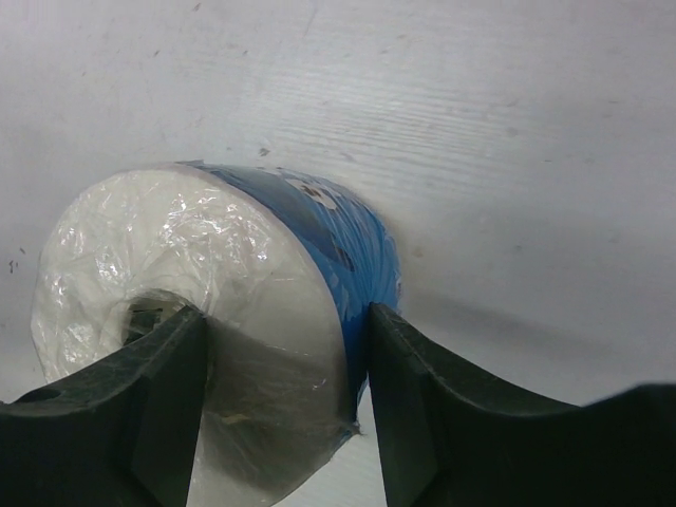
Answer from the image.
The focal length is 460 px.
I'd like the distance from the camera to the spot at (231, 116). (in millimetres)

239

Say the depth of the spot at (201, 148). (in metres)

0.246

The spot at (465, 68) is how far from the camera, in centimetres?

20.9

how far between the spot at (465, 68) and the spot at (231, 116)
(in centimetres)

11.7

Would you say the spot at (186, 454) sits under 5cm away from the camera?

No.

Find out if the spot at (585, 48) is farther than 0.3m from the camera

No.

